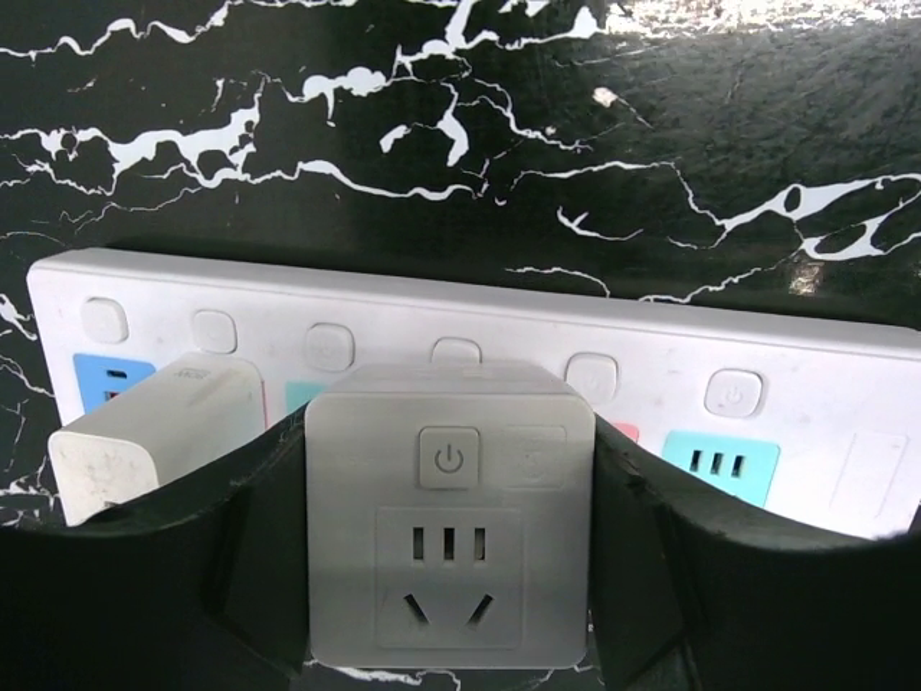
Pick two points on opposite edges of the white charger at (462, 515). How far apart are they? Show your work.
Real size: about 5.8 cm
Endpoints: (308, 515), (589, 515)
Size in the image = 589 - 308 = 281 px
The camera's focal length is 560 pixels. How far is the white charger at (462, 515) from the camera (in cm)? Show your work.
Depth = focal length * real size / size in the image = 560 * 5.8 / 281 = 11.6 cm
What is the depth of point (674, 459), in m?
0.176
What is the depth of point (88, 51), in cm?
19.3
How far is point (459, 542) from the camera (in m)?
0.116
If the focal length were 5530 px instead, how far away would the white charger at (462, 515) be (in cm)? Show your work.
Depth = focal length * real size / size in the image = 5530 * 5.8 / 281 = 114.1 cm
